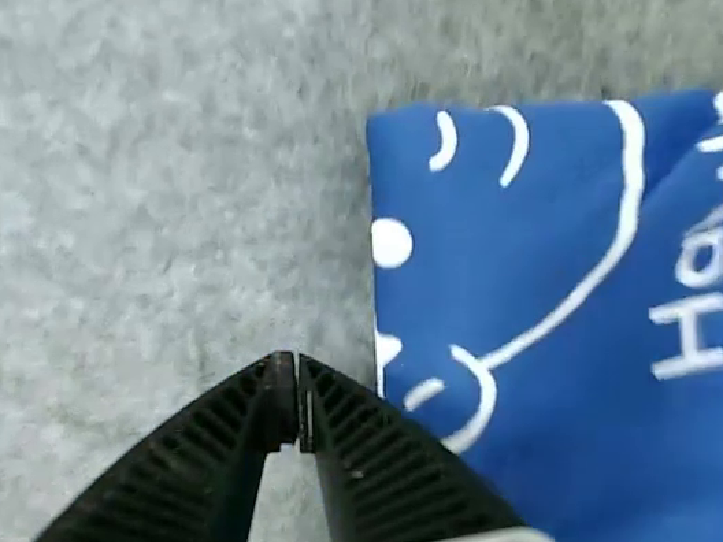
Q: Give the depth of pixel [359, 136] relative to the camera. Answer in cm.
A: Roughly 14.2 cm from the viewpoint.
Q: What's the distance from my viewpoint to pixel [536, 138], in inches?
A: Pixel [536, 138] sits about 5.0 in away.
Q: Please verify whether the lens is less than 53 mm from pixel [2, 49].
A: no
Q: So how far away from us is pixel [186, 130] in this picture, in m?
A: The depth is 0.137 m.
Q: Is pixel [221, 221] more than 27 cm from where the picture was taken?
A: no
